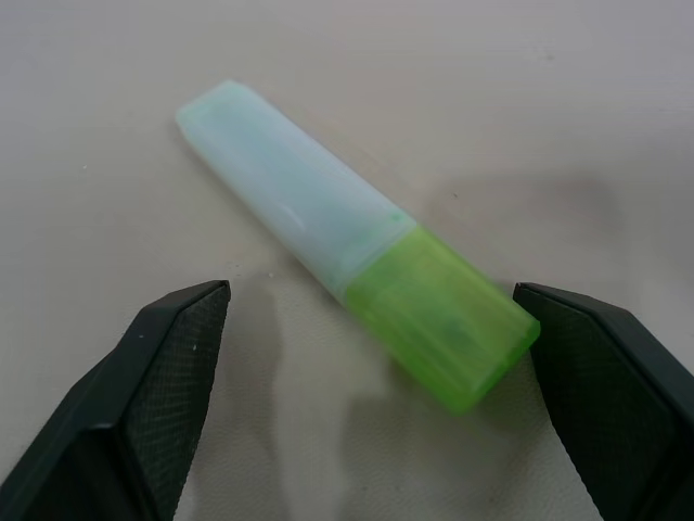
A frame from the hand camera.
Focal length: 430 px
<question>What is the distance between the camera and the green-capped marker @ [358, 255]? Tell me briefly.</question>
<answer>Around 0.091 meters.</answer>
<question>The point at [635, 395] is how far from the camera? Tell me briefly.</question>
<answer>Looks like 0.062 meters.</answer>
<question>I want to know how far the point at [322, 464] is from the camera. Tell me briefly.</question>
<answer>Roughly 0.088 meters from the viewpoint.</answer>
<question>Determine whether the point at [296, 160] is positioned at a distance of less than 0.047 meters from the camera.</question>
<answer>no</answer>
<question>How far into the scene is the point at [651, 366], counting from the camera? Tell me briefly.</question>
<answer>Looks like 0.062 meters.</answer>
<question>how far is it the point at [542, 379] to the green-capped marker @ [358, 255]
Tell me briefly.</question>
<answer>Just about 0.045 meters.</answer>
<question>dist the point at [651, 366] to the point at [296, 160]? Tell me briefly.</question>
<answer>0.083 meters or so.</answer>
